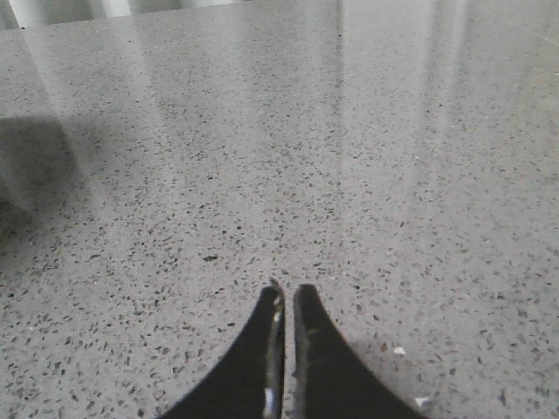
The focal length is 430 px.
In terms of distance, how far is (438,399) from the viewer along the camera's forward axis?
0.439ft

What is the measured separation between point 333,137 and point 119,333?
16.9 cm

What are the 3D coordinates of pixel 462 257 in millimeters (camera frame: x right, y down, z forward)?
(76, 24, 181)

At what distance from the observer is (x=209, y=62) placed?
406 mm

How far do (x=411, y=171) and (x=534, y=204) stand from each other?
6.0 centimetres

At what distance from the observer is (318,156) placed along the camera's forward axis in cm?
25.5

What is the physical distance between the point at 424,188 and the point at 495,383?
10.6 cm

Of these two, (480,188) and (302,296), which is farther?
(480,188)

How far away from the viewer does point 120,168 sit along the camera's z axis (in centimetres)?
26.2

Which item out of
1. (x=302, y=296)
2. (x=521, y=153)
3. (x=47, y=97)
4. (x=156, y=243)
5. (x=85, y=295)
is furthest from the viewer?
(x=47, y=97)

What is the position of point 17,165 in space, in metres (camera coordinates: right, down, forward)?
(-0.169, -0.022, 0.275)

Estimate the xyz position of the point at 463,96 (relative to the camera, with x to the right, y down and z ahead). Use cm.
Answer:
(12.7, -7.3, 30.4)

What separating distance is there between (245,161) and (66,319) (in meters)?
0.129

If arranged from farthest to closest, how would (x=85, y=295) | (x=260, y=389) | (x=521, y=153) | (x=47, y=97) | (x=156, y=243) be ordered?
(x=47, y=97) → (x=521, y=153) → (x=156, y=243) → (x=85, y=295) → (x=260, y=389)

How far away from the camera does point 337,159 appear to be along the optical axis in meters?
0.251

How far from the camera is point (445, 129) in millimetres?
268

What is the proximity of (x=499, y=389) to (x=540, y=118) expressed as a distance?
19.8 cm

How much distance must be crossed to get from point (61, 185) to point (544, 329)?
248mm

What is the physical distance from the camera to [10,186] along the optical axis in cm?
25.5

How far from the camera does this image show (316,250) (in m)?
0.191

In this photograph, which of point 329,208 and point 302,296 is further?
point 329,208

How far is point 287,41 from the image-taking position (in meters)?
0.438

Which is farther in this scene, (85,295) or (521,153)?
(521,153)
